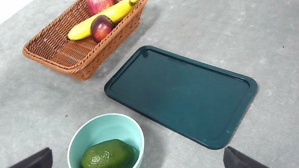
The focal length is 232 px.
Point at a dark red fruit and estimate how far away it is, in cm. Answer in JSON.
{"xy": [101, 26], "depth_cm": 53.4}
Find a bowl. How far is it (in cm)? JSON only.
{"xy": [100, 128], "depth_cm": 40.0}
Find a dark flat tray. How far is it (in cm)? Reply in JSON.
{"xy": [182, 94], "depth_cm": 44.5}
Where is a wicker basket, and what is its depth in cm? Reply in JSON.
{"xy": [62, 53], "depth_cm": 59.5}
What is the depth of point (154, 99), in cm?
45.3
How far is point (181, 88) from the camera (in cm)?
45.4
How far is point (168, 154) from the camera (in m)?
0.383
